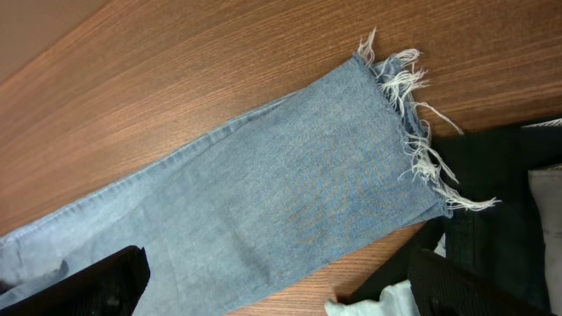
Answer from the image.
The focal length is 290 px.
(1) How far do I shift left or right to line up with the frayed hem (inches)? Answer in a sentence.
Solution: The side offset from the fingertips to the frayed hem works out to 3.6 inches right.
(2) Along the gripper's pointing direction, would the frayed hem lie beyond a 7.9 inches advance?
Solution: nope
